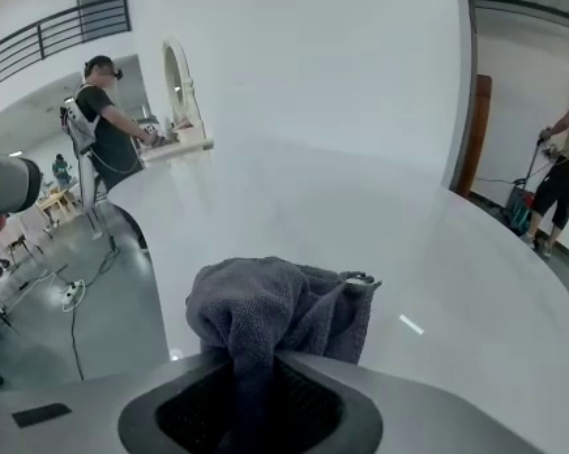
How far is the spot at pixel 90,354 from where the picture was taken (centimetres)?
Answer:
66.0 cm
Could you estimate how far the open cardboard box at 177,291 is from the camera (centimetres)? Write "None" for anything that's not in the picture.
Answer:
None
How far off is the spot at pixel 213,333 from whoever took this picture (centimetres)?
Answer:
8.8 cm
how far away is the cloth at 276,305 from the camera in this shot
Report lengths in centimetres. Write "None" for anything that's not in the picture.
Answer:
9.6 cm
